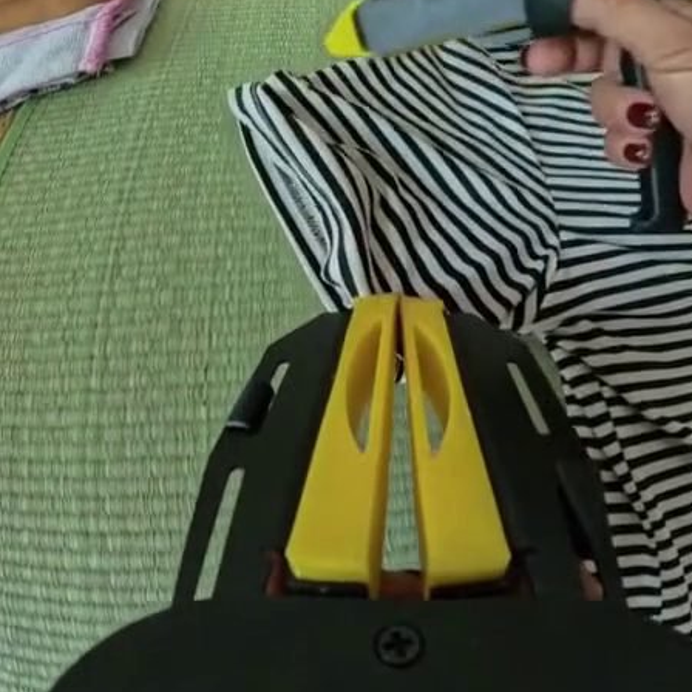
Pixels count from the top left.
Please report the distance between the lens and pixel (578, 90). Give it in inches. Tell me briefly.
Somewhere near 11.1 in.
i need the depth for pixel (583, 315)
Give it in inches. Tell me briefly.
Roughly 9.0 in.
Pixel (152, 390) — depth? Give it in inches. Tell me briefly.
7.9 in from the camera.
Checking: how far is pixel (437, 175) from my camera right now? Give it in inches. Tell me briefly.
9.4 in.
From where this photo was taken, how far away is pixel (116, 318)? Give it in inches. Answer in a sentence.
Pixel (116, 318) sits about 8.3 in away.
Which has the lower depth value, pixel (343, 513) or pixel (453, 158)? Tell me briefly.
Pixel (343, 513), it seems.
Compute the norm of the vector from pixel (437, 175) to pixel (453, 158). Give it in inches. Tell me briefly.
Somewhere around 0.7 in.
